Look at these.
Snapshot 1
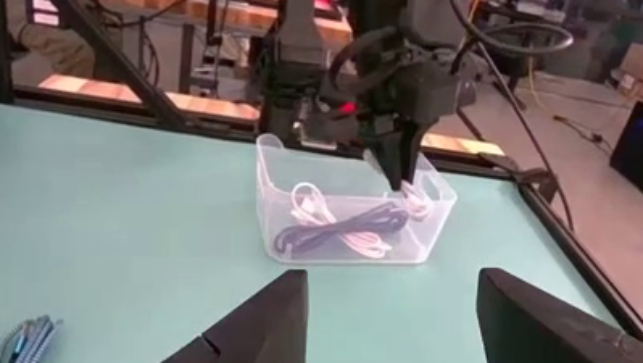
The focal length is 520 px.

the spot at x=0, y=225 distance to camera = 490 millimeters
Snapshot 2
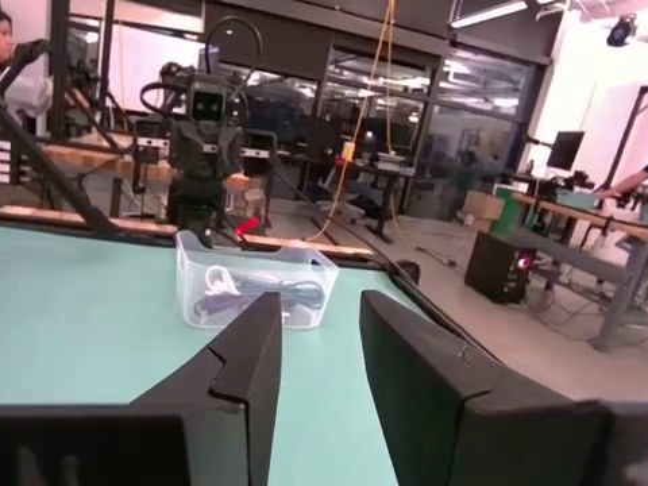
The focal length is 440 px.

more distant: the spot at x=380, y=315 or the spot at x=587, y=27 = the spot at x=587, y=27
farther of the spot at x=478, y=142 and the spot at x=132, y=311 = the spot at x=478, y=142
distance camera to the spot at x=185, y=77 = 584 millimeters
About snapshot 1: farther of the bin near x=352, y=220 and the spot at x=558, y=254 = the spot at x=558, y=254
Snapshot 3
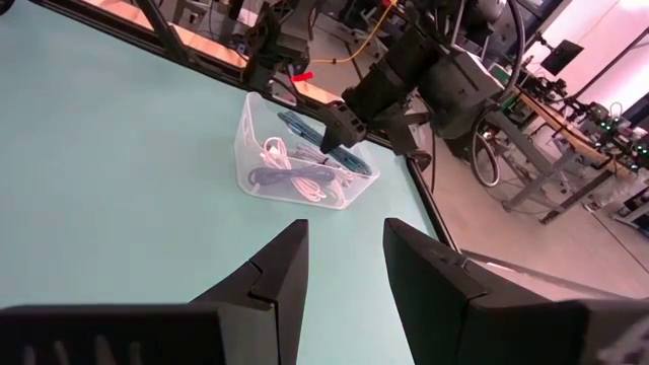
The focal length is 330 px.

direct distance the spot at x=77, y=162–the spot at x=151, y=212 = 95 millimeters
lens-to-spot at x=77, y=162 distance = 347 millimeters
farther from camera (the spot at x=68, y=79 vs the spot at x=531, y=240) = the spot at x=531, y=240
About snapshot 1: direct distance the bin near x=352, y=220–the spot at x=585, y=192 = 2845 millimeters
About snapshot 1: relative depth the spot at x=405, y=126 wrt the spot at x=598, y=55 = -4472 millimeters
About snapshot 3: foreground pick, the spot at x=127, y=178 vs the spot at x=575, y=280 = the spot at x=127, y=178
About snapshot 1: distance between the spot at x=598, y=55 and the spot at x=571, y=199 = 2860 millimeters
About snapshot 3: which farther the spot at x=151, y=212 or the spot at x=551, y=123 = the spot at x=551, y=123
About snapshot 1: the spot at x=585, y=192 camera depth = 2927 millimeters
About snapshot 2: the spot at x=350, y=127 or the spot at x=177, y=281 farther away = the spot at x=350, y=127
